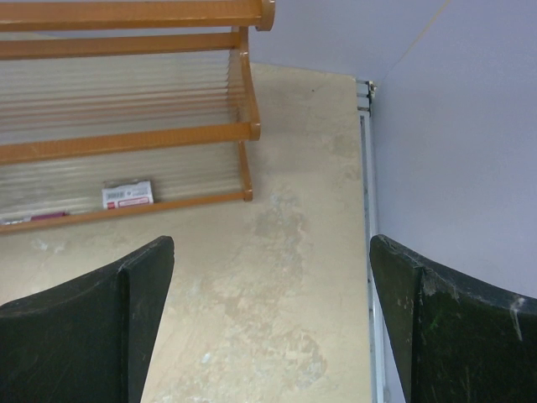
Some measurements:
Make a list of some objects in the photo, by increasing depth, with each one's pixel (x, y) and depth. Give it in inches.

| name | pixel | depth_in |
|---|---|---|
| small white box | [140, 193] | 19.0 |
| wooden shelf rack | [188, 81] | 22.0 |

